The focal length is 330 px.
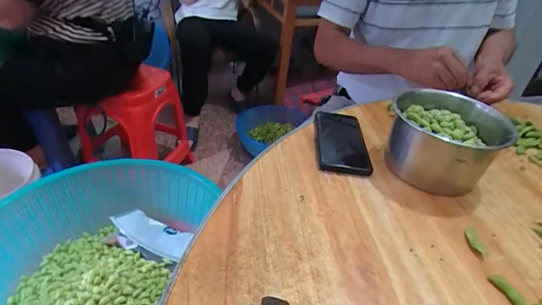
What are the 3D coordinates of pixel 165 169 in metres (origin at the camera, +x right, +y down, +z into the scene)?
(-0.210, 0.034, 0.651)

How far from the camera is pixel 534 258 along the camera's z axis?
0.368 metres

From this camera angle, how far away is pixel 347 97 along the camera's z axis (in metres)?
0.959

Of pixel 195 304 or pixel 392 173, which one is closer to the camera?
pixel 195 304

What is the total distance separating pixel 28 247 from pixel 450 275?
0.675m

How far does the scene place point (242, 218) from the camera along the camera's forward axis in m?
0.378

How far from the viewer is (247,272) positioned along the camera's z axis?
322 mm

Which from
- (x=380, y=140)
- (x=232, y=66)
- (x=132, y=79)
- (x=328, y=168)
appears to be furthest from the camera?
(x=232, y=66)

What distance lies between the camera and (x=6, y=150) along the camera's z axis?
108.4cm

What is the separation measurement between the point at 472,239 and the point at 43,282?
0.653m

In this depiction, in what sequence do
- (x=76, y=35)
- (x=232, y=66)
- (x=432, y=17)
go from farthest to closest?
(x=232, y=66)
(x=76, y=35)
(x=432, y=17)

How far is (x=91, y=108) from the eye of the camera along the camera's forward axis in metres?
1.150

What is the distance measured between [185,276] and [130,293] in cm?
24.8

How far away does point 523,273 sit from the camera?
0.349 m

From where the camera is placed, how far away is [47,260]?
0.600 m

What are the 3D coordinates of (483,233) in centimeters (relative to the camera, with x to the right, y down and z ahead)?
(25.3, 9.7, 38.8)

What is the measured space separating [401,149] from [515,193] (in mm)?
173

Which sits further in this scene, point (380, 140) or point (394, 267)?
point (380, 140)

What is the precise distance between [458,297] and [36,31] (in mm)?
1232

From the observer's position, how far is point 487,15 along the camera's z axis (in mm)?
755

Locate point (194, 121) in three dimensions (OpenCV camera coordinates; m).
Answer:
(-0.415, -0.168, 1.765)

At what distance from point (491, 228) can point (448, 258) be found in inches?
3.51

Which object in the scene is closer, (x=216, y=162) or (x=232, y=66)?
(x=216, y=162)
